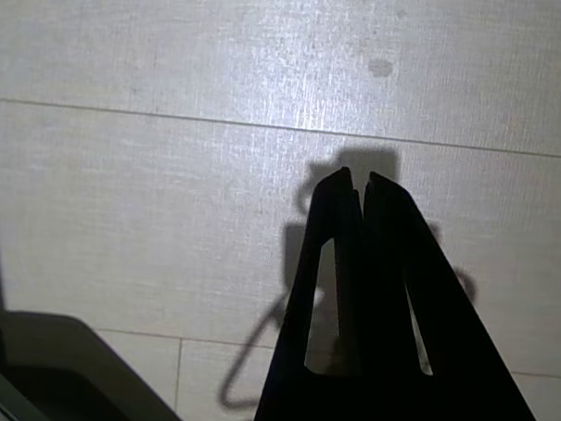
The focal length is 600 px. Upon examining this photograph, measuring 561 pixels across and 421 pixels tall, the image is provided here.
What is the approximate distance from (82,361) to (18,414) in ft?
0.626

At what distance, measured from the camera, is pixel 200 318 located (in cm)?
53.9

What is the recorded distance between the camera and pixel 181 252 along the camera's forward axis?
0.533m

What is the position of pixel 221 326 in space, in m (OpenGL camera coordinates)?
(-0.053, -0.104, -0.539)

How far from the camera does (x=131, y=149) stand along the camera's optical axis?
1.724 ft

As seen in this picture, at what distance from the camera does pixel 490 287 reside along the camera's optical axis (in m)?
0.517

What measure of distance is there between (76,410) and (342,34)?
0.413 metres

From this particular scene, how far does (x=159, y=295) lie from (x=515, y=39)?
1.241 feet

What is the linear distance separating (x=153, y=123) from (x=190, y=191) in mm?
66

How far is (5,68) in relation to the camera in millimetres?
524

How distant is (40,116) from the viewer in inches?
20.77

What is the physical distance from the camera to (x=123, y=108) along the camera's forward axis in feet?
1.712

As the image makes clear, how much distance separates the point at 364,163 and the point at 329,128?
0.141ft

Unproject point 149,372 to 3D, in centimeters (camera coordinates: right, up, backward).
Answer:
(-11.8, -14.7, -54.8)

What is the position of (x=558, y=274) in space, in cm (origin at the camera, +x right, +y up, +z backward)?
(24.4, -5.6, -51.1)

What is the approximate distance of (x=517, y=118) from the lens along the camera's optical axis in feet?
1.637

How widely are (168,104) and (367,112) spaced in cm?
17.1

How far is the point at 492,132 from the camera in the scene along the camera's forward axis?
0.502 metres
